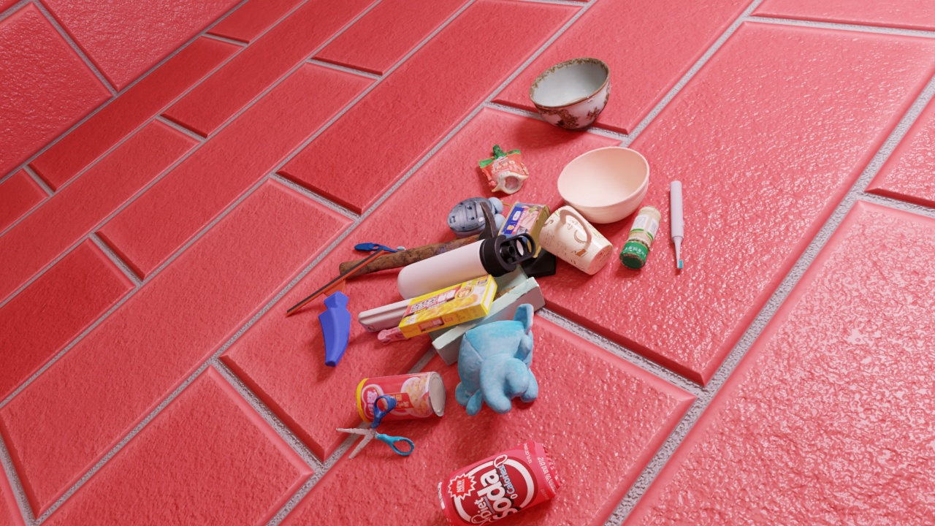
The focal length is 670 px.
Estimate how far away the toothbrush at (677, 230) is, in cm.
106.5
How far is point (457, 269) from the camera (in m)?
1.075
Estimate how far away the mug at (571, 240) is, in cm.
105.6
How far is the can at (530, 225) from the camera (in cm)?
113.7
